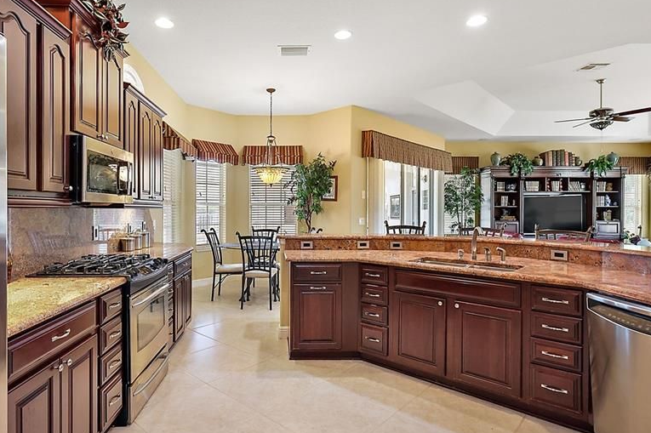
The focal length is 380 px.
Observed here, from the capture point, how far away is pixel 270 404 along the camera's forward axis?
2.62 metres

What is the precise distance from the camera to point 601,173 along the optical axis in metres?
9.33

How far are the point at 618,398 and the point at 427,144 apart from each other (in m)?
6.64

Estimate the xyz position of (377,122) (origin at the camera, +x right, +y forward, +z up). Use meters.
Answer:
(0.89, 6.94, 1.68)

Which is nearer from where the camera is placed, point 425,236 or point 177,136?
point 425,236

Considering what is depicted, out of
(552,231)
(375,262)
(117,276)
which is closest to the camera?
(117,276)

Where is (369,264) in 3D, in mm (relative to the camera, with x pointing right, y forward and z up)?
(367, 3350, -418)

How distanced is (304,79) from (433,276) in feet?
11.0

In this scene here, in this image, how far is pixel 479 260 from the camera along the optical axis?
11.2 ft

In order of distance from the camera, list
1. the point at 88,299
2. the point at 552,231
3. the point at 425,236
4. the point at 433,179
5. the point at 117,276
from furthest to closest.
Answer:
the point at 433,179 → the point at 552,231 → the point at 425,236 → the point at 117,276 → the point at 88,299

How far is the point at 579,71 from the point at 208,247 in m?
6.22

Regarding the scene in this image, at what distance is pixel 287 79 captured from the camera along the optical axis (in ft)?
16.9

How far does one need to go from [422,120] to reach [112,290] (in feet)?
21.3

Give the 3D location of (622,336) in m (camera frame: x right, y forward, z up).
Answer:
(1.58, 2.20, -0.65)

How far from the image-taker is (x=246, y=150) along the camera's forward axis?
6885 millimetres

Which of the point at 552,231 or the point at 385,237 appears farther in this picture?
the point at 552,231

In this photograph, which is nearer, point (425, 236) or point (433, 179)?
point (425, 236)

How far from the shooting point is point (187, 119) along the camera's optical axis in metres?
6.09

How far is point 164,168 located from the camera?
510 centimetres

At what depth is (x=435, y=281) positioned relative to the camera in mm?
2999

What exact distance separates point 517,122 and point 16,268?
910 cm

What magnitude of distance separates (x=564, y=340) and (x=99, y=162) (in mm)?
3237

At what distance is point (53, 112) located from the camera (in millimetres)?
2020
